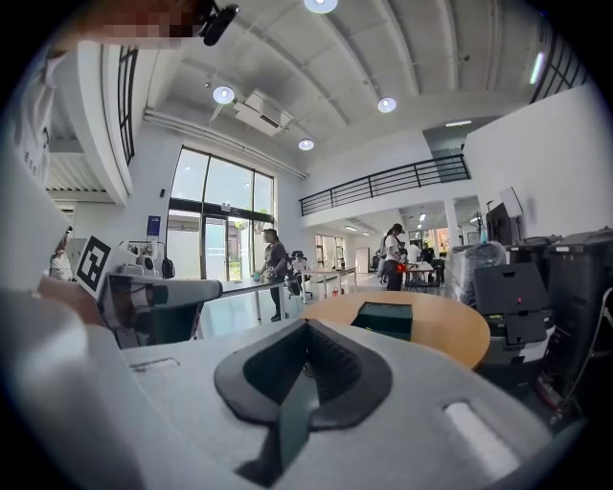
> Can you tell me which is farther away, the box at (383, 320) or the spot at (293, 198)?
The spot at (293, 198)
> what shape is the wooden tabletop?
It's rounded, like a circle or oval.
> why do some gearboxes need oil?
Oil reduces friction and wear between the gear teeth and helps carry heat away.
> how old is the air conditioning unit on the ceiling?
Can't tell its age from a photo.
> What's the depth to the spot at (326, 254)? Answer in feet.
22.6 ft
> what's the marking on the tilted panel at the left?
It's a blocky black-and-white square pattern, like a fiducial marker.
